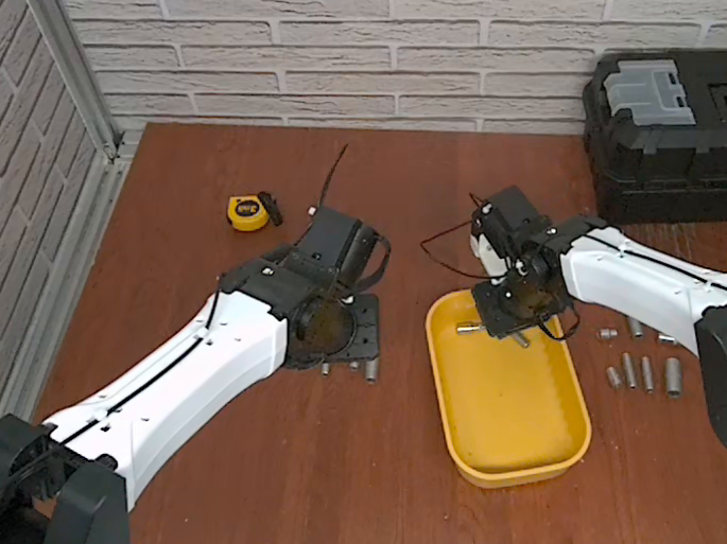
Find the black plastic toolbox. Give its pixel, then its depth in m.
(671, 135), 1.007 m
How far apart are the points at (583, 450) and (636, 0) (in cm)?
61.8
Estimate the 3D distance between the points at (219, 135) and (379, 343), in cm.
61.2
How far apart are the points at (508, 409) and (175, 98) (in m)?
0.712
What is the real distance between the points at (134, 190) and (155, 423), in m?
0.769
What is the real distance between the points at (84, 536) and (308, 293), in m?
0.242
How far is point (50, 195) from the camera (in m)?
1.108
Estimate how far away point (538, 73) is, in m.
1.172
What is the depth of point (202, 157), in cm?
121.7
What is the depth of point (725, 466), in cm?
90.5
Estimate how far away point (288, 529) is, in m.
0.855
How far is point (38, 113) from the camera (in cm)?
106.8
